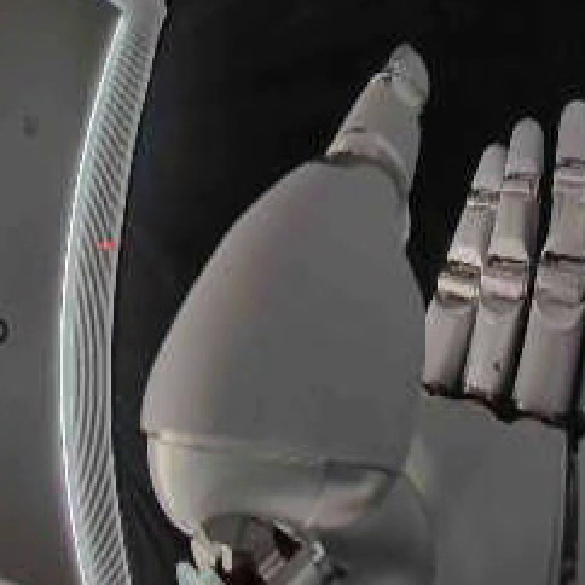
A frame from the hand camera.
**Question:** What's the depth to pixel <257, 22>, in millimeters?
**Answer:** It's 983 mm away.

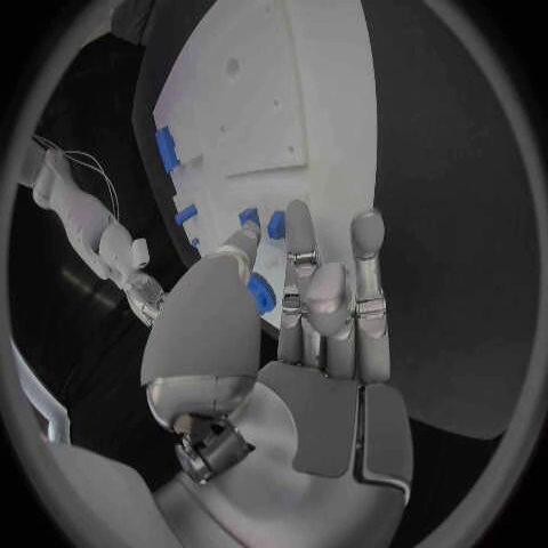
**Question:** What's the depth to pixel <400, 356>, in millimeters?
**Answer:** It's 143 mm away.

